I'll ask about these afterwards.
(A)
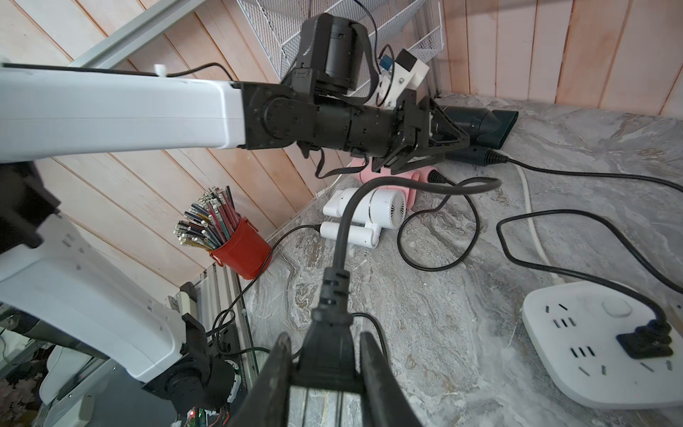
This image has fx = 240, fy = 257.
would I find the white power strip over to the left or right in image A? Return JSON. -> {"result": "right"}
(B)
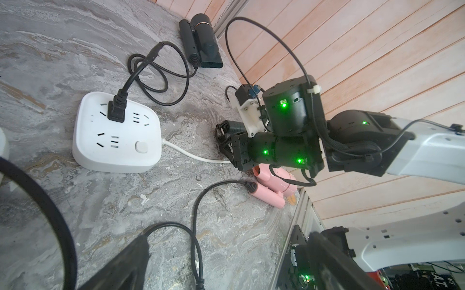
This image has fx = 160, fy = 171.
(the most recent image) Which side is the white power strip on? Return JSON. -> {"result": "left"}
